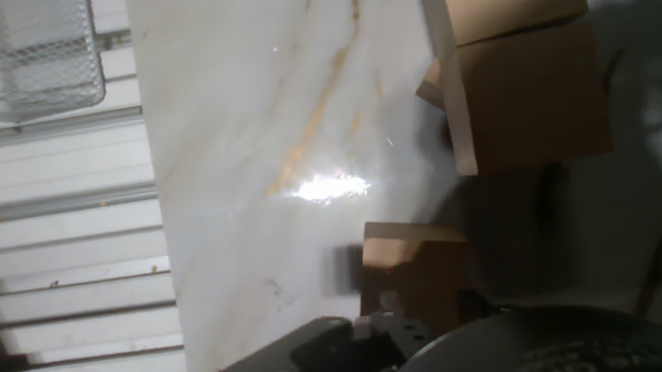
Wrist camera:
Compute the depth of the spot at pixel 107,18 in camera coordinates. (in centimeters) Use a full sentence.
Along the camera's viewing axis, the spot at pixel 107,18 is 30.1 cm out.

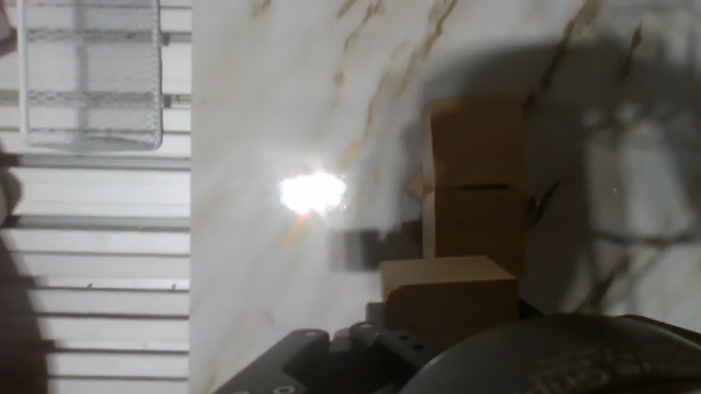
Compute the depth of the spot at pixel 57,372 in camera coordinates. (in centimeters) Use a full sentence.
Along the camera's viewing axis, the spot at pixel 57,372 is 37.6 cm out.

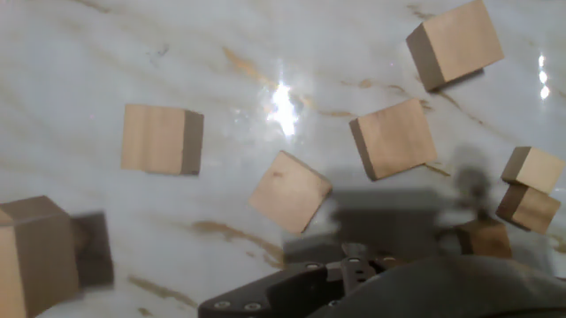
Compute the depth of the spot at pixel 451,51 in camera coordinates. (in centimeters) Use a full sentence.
Along the camera's viewing axis, the spot at pixel 451,51 is 30.6 cm out.

